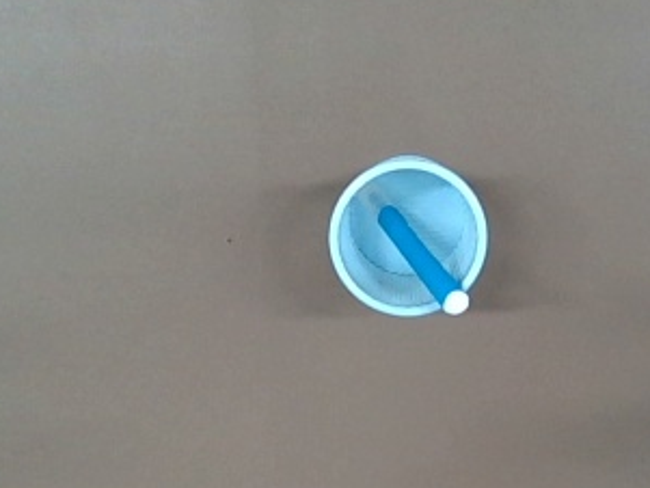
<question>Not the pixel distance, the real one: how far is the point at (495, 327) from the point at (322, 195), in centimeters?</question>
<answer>14.9 cm</answer>
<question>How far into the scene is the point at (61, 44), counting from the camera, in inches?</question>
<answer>22.4 in</answer>
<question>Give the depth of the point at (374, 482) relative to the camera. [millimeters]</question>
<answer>602 mm</answer>
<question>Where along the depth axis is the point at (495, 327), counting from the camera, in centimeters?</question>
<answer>57.5 cm</answer>
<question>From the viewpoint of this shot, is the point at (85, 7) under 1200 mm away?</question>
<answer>yep</answer>
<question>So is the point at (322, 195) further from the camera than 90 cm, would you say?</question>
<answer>nope</answer>
